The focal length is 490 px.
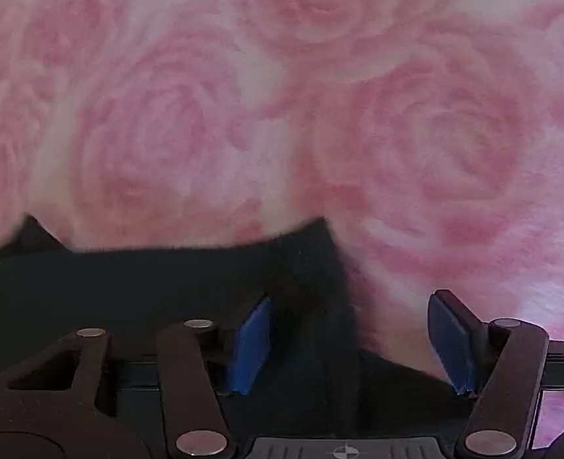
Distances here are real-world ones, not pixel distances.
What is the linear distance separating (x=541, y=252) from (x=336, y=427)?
0.09 m

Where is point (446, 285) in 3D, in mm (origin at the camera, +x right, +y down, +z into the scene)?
(59, 21, 172)

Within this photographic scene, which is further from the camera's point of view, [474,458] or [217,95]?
[217,95]

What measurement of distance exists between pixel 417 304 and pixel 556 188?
0.07 metres

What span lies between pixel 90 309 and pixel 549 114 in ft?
0.67

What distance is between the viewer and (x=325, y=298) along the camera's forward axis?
0.548 ft

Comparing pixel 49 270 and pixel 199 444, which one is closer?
pixel 199 444

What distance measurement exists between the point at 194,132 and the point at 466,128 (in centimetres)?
13.0

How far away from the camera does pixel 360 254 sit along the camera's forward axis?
0.618 ft

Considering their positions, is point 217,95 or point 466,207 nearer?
point 466,207

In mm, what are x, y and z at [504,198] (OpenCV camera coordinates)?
(82, -11, 171)

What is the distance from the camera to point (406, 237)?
0.600 feet

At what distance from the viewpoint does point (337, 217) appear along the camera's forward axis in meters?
0.20

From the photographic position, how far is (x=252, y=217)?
0.705 ft

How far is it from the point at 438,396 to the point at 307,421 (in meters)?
0.04

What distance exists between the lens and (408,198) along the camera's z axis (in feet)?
0.61

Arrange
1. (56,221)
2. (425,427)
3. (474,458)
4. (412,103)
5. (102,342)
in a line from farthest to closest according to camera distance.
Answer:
1. (56,221)
2. (412,103)
3. (425,427)
4. (102,342)
5. (474,458)

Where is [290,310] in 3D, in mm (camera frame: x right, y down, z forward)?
(3, 27, 166)

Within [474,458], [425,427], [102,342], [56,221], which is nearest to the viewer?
[474,458]

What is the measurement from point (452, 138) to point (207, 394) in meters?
0.15

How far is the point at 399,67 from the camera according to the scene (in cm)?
20.3

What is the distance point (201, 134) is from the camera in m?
0.24

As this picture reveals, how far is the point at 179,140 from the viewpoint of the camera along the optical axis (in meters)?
0.24
